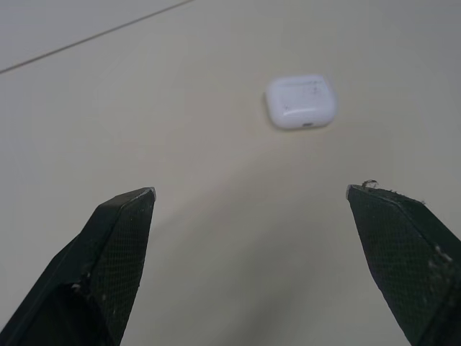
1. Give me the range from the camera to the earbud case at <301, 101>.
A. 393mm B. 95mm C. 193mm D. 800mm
C
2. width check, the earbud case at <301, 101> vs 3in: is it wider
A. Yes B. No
B
